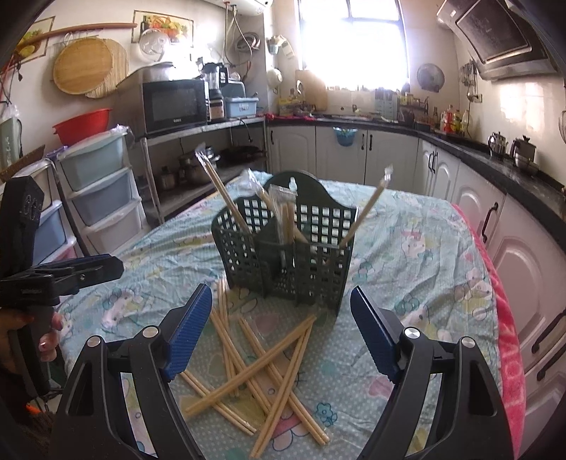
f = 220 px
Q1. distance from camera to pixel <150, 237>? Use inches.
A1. Roughly 18.3 inches.

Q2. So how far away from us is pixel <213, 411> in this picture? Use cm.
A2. Close to 15.8 centimetres.

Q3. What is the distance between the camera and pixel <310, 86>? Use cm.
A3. Maybe 180.6 centimetres.

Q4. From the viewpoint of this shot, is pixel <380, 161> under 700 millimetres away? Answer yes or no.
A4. No.

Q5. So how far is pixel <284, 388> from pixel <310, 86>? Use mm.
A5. I'd say 2313 millimetres.

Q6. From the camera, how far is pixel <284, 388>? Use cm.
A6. 17.8 centimetres or so.

